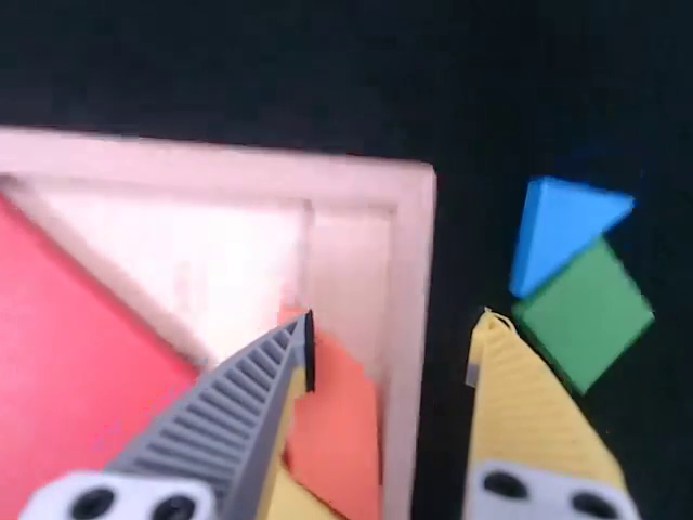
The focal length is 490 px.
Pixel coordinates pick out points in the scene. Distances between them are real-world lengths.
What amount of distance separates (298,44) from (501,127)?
0.205ft

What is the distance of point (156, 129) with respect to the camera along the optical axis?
0.12m

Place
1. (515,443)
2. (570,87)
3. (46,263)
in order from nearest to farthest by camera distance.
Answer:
1. (515,443)
2. (46,263)
3. (570,87)

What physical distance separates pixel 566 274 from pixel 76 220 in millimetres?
135

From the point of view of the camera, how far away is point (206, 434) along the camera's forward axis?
8.6 cm

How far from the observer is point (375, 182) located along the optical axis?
134mm

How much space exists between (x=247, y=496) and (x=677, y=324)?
159 mm

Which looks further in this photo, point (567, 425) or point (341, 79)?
point (341, 79)

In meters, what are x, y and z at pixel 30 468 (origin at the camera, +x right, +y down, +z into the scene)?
(-0.075, 0.053, 0.121)

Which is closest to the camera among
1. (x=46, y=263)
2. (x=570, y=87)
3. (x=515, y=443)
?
(x=515, y=443)

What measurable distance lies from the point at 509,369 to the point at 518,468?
0.03 metres

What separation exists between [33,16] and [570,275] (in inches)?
6.16

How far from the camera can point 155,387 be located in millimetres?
124

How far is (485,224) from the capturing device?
0.15m

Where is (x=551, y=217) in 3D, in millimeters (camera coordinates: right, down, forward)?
(63, -11, 144)

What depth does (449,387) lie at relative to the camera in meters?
0.15

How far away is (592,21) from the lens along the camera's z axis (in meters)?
0.15

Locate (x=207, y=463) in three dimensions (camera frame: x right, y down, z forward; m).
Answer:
(-0.021, 0.034, 0.080)

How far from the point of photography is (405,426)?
0.480 feet

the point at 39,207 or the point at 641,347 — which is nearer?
the point at 39,207

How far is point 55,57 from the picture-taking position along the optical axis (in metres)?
0.12

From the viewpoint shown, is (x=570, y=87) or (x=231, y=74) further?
(x=570, y=87)
